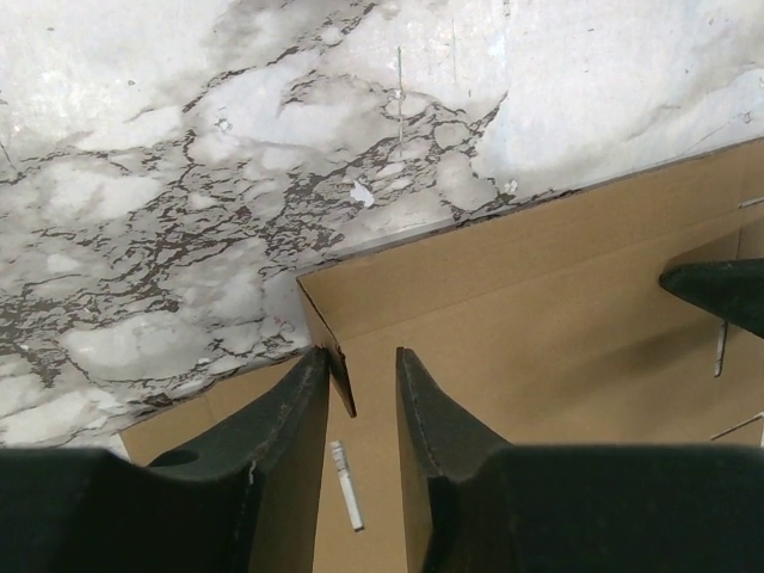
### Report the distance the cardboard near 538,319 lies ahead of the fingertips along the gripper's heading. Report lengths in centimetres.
Approx. 4.4 centimetres.

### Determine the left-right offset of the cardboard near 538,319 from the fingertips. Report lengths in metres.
Roughly 0.069 metres to the right.

